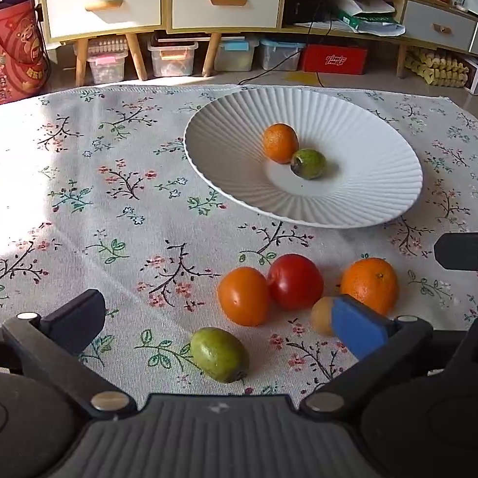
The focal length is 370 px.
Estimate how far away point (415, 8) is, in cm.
115.5
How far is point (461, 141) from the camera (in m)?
0.438
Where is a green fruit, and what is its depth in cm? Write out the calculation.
Location: (219, 354)
Edge pixels: (202, 372), (236, 336)
Apparent size = sqrt((236 - 202)^2 + (372 - 336)^2) = 50 px
True size: about 2.7 cm
Distance from the camera = focal length * true size / apparent size = 370 * 2.7 / 50 = 20.0 cm
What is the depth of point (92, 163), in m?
0.336
